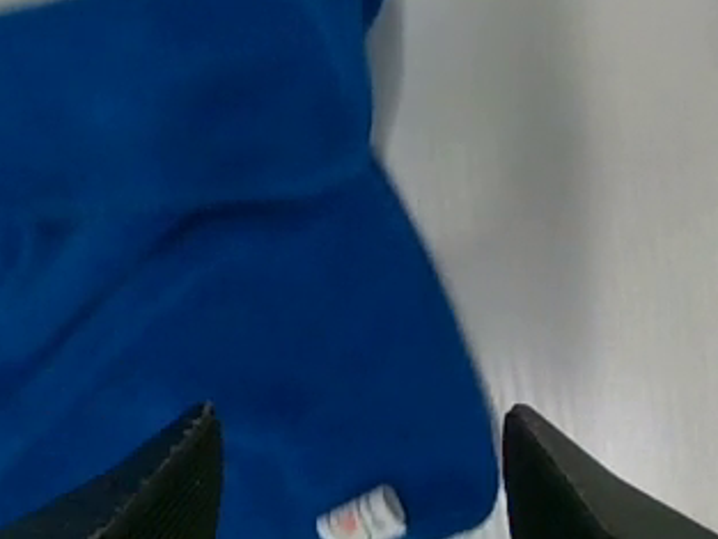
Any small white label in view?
Yes
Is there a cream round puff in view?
No
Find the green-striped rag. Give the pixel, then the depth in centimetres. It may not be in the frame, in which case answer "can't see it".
can't see it
